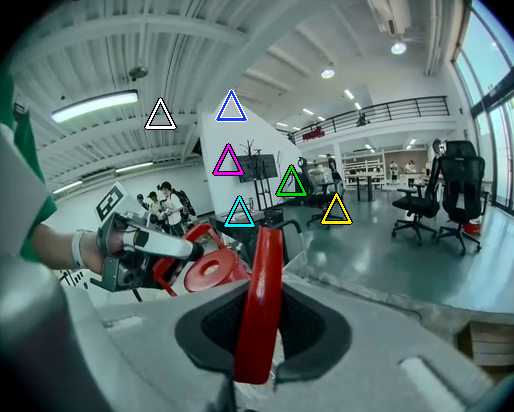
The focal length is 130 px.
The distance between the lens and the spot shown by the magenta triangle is 3.11 m.
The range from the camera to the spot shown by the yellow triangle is 2.90 m.
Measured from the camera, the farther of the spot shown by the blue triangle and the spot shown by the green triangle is the spot shown by the green triangle.
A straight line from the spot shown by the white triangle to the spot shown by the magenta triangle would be 1.73 m long.
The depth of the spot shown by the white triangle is 1.91 m.
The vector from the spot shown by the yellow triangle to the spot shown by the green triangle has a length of 1.70 m.
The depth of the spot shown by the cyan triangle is 1.83 m.
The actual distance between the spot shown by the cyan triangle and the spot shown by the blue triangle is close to 3.13 m.
